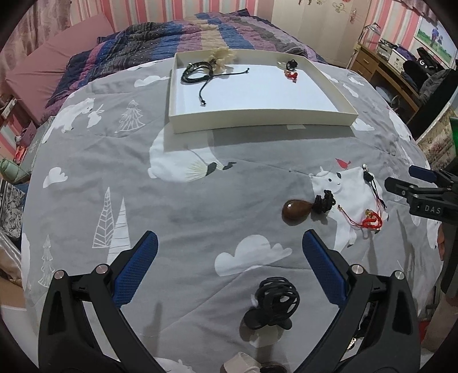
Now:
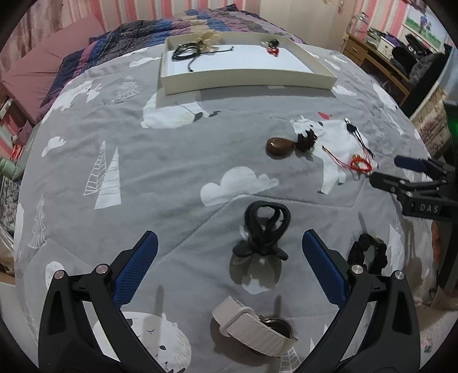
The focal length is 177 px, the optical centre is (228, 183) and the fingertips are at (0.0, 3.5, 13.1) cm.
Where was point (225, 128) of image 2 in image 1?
[241, 186]
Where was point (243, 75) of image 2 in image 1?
[262, 115]
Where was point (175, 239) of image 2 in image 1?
[190, 305]
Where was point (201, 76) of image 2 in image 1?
[214, 116]
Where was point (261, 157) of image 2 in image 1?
[276, 223]
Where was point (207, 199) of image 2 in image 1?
[222, 270]
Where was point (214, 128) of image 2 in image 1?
[229, 185]
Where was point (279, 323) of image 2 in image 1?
[277, 369]
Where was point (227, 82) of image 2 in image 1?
[243, 122]
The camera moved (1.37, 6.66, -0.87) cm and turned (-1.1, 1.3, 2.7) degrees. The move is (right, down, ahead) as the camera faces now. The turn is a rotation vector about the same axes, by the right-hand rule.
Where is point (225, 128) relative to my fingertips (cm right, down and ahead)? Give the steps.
Same point in image 1: (241, 186)
Lens distortion: small
Without the rotation = (241, 186) rotated by (1.1, -1.3, -2.7) degrees = (237, 182)
Disparity in y = 182 - 128 = 54 px
Pixels from centre = 182 - 183 = -1 px
Depth = (focal length * move down - pixels from centre * move ahead) / disparity = (177 * 6.66 - (-1) * (-0.87)) / 54 = (1178.82 - 0.87) / 54 = 1177.95 / 54 = 21.8 cm
Right of the camera ≈ -0.4 cm
Down from the camera ≈ -7.0 cm
From the fingertips = (right, down, depth) - fingertips = (-0.4, -7.0, 21.8) - (0.0, 3.5, 13.1) = (-0.4, -10.5, 8.7) cm
Would the fingertips close on that exact spot? no
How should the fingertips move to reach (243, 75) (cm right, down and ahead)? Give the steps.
Same point in image 1: (262, 115)
Lens distortion: too large to triangulate
Depth by eye ≈ 23.6 cm
Right of the camera ≈ 2.3 cm
Down from the camera ≈ -16.6 cm
From the fingertips = (right, down, depth) - fingertips = (2.3, -16.6, 23.6) - (0.0, 3.5, 13.1) = (2.3, -20.1, 10.5) cm
Would the fingertips close on that exact spot? no
